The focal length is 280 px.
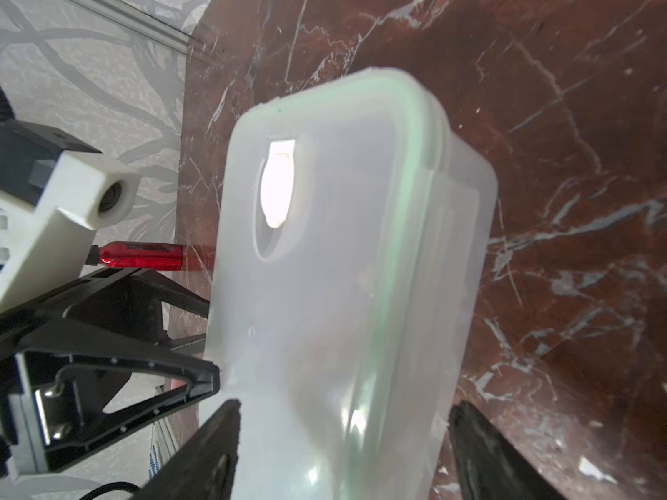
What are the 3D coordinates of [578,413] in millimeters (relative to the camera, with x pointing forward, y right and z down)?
(98, 89, 55)

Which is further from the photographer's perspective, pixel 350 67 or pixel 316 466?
pixel 350 67

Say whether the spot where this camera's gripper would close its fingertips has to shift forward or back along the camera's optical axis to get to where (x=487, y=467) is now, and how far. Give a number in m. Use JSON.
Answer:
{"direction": "back", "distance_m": 0.024}

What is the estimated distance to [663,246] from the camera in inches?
3.33

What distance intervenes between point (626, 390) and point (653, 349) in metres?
0.01

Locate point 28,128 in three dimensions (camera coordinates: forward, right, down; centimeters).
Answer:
(13.5, -14.0, -5.3)

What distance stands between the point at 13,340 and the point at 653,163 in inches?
10.27

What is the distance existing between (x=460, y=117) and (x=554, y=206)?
0.06 m

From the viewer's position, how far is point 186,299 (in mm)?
199

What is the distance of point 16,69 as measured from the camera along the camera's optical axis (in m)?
0.50

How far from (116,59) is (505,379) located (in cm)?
79.6

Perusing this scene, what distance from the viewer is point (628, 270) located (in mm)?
90

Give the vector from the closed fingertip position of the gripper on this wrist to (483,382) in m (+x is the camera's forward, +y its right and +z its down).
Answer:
(0.029, 0.063, 0.004)

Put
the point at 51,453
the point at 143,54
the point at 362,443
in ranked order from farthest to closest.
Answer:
the point at 143,54, the point at 51,453, the point at 362,443

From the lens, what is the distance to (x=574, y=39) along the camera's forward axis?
10.4 centimetres

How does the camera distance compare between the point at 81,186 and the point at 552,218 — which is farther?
the point at 81,186

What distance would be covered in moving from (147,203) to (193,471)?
2.271 ft

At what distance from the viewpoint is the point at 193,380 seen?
14.9 centimetres

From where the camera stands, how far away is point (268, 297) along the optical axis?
12.8cm

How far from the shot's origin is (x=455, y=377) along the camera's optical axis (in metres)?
0.13

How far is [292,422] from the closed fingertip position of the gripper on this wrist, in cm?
2.6

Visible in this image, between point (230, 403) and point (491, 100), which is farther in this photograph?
point (491, 100)

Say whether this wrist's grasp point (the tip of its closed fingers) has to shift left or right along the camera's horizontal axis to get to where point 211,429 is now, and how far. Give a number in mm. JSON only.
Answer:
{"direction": "left", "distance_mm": 38}

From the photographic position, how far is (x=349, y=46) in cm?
20.3

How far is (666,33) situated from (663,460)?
4.92 inches

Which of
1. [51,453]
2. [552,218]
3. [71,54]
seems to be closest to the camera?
[552,218]

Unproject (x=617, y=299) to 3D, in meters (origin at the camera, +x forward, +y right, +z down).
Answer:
(0.092, 0.097, 0.016)
